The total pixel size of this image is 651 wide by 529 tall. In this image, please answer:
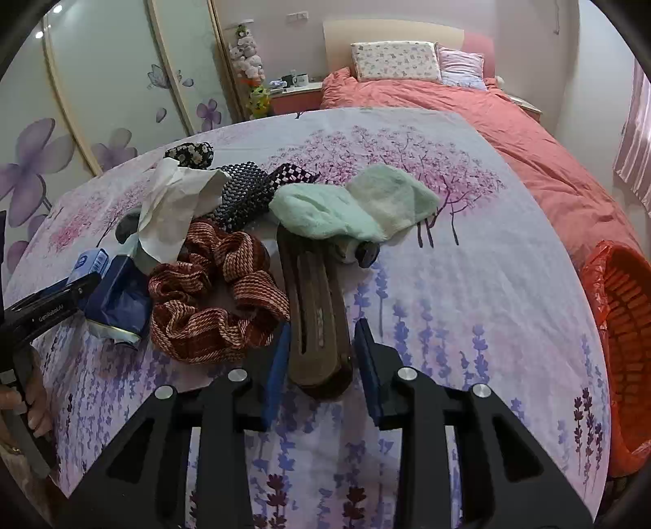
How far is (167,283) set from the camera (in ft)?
0.404

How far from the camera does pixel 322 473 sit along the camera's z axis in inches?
3.36

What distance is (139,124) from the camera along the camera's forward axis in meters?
0.854

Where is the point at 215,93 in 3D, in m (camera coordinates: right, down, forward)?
(-0.855, -1.329, 1.457)

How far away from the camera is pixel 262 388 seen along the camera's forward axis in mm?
71

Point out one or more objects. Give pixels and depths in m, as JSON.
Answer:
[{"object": "brown clip", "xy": [315, 318], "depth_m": 0.116}]

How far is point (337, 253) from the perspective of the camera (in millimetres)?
147

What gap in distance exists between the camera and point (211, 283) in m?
0.143

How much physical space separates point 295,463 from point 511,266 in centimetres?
17.3

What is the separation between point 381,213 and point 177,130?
1.578 metres

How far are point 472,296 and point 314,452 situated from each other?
0.120 meters

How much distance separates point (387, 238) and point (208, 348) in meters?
0.127

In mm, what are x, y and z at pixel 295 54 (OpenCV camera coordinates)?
(-245, -1705, 1477)

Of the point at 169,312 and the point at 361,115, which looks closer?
the point at 169,312

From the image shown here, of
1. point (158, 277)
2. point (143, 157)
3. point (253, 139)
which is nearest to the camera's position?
point (158, 277)

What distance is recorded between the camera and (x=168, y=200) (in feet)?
0.463

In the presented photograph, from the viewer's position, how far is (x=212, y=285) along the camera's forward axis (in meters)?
0.147

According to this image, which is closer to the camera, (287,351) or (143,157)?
(287,351)
